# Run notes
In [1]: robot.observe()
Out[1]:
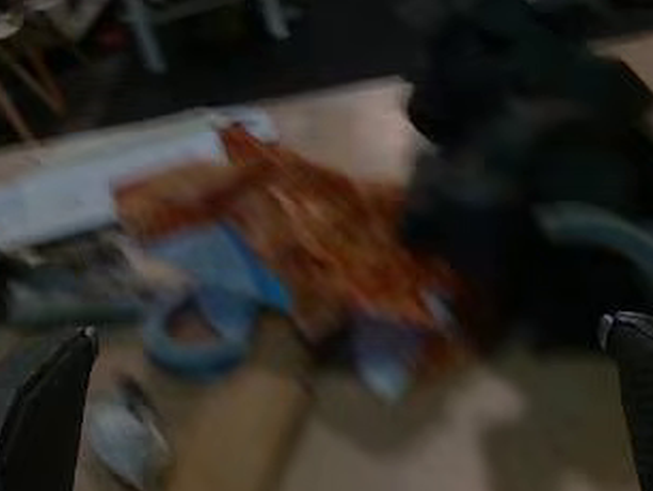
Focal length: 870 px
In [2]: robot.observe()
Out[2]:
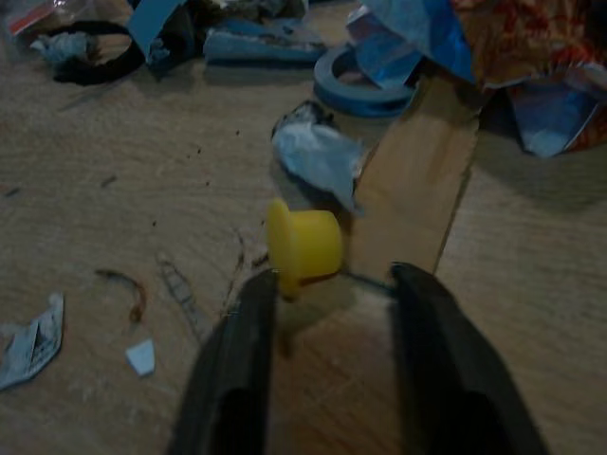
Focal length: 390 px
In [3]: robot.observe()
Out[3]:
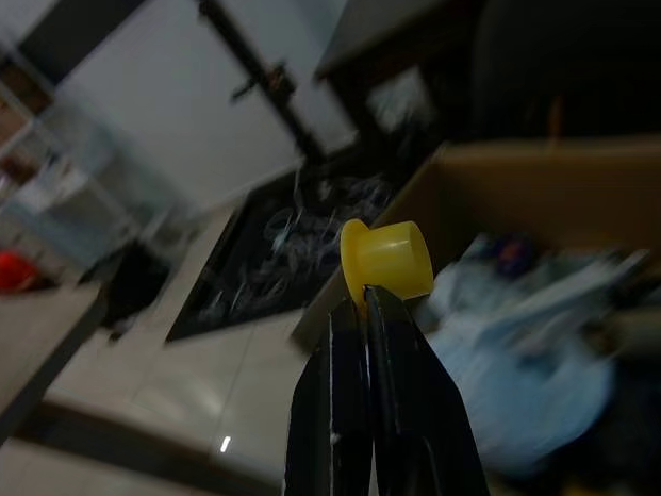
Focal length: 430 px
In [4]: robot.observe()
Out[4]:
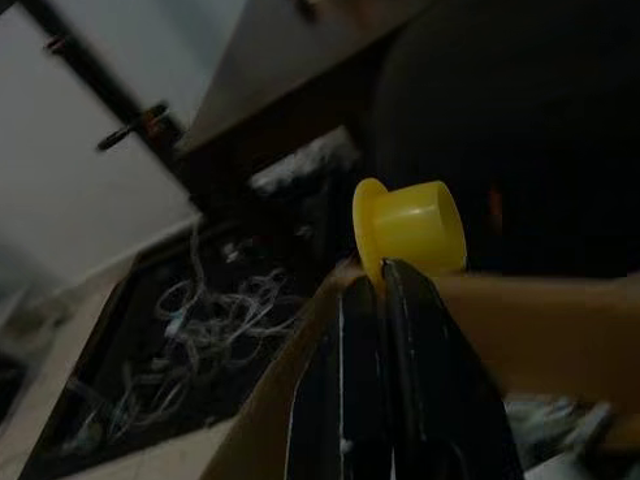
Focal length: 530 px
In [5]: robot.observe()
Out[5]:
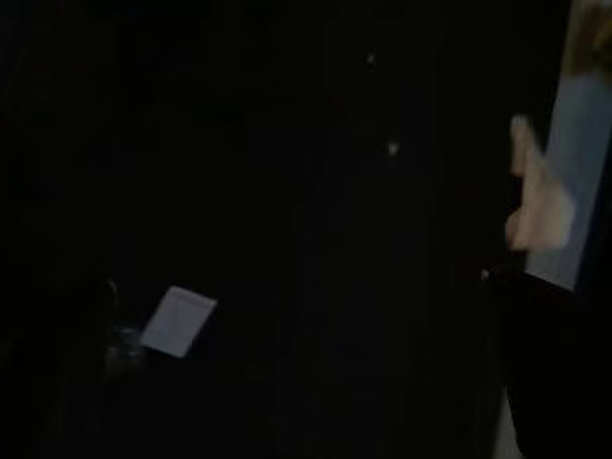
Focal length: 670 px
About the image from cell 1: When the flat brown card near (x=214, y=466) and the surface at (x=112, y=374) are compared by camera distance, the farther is the surface at (x=112, y=374).
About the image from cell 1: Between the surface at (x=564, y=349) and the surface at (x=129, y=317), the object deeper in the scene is the surface at (x=129, y=317).
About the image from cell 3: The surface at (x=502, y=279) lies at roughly 41.8 centimeters from the camera.
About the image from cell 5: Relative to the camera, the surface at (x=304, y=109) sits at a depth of 50.7 centimeters.
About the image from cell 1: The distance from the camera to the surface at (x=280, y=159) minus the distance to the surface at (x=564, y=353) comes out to 4.7 centimeters.
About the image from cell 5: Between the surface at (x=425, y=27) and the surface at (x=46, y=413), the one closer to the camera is the surface at (x=46, y=413).
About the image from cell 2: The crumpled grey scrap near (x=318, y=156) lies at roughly 12.9 centimeters from the camera.
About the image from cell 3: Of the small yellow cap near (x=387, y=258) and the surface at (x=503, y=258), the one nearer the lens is the small yellow cap near (x=387, y=258).
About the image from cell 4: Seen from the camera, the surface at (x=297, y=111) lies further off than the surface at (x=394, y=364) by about 51.9 centimeters.
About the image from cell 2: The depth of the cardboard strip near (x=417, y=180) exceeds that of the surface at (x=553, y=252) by 2.2 centimeters.
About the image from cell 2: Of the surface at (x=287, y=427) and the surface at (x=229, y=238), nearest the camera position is the surface at (x=287, y=427).
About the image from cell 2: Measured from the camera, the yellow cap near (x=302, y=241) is 11.0 centimeters away.
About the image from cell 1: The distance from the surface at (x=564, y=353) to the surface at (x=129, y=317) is 18.9 centimeters.
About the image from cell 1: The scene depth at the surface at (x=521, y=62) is 39.4 centimeters.
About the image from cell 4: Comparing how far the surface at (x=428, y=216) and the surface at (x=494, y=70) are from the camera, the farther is the surface at (x=494, y=70).
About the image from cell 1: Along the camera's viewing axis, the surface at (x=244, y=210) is 33.1 centimeters out.
